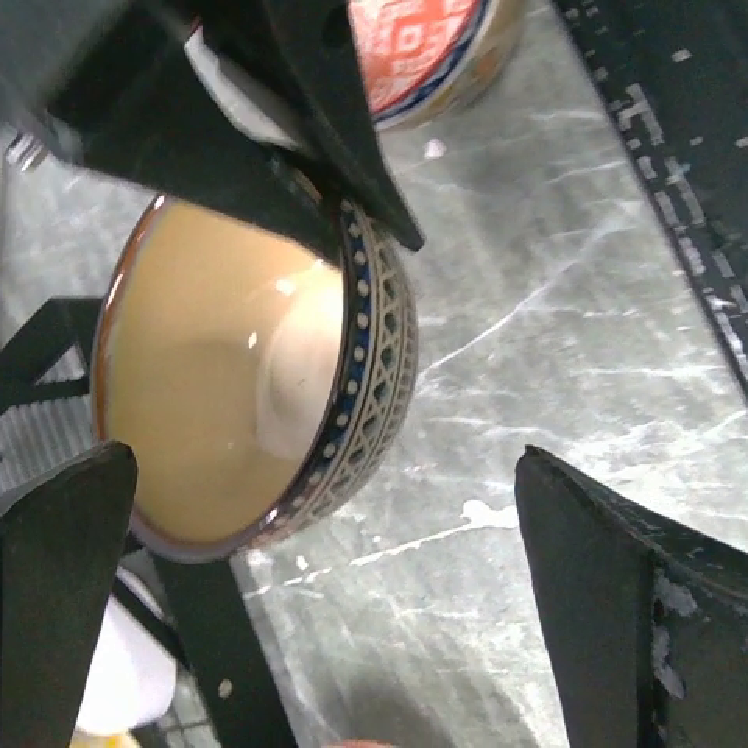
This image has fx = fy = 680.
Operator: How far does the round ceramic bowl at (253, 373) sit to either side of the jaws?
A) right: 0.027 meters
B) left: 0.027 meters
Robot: B
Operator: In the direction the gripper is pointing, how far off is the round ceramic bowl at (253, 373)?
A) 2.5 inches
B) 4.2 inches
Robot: A
